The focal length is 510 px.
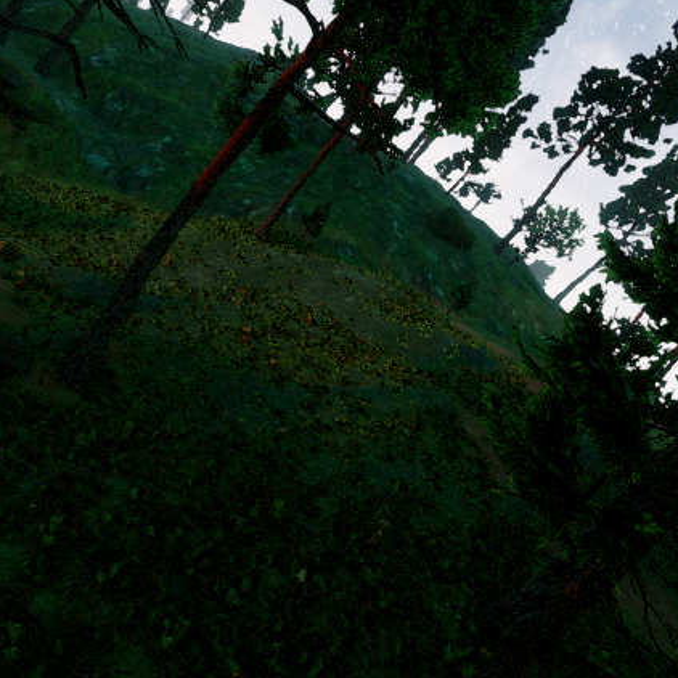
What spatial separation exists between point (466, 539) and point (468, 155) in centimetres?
6551

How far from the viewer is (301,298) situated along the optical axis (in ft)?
94.0

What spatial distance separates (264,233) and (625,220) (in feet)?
231

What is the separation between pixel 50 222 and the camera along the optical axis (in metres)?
30.1

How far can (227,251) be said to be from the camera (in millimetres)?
31530

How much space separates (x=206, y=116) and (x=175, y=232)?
136ft

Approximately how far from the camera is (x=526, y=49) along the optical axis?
2755 inches

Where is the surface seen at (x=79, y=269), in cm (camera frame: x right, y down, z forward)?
(-1149, -308, 2142)

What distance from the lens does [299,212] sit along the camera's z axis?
4181 centimetres

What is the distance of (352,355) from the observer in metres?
22.9

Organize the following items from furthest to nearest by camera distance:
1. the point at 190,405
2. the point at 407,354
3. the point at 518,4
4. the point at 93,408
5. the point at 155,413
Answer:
the point at 407,354 > the point at 190,405 > the point at 155,413 > the point at 93,408 > the point at 518,4

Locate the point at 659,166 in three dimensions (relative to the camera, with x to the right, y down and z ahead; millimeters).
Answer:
(48346, -26565, 83726)

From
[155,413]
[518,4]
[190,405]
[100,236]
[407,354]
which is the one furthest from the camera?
[100,236]

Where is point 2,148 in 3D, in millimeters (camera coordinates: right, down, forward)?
(-22930, -12952, 32107)

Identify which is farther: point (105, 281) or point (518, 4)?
point (105, 281)

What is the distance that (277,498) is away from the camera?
462 inches

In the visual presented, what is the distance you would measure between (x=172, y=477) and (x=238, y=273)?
59.1 ft

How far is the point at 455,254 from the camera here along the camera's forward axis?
56115mm

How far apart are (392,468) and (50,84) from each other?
43.6 meters

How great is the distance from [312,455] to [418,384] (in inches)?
358

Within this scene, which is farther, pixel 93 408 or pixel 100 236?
pixel 100 236

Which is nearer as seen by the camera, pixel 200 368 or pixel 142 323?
pixel 200 368

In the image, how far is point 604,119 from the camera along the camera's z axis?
68.4 meters
